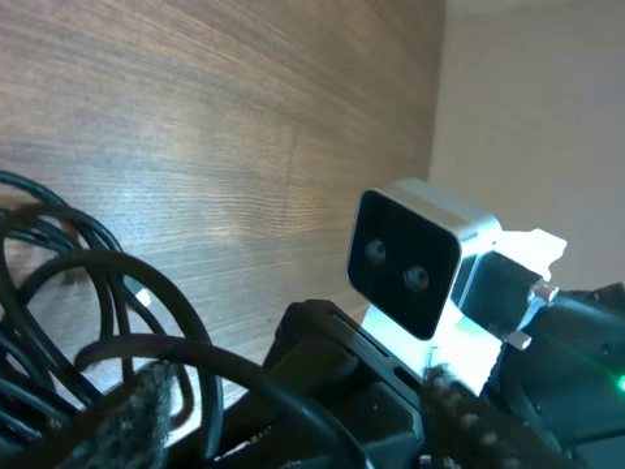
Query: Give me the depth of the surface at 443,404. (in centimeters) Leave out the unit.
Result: 9
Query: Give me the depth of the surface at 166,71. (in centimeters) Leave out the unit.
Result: 25
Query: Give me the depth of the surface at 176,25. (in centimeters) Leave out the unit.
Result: 26
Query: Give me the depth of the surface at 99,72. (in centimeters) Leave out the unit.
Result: 22
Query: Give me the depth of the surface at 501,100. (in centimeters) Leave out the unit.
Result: 73
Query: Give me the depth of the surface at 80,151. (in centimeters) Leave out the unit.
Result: 21
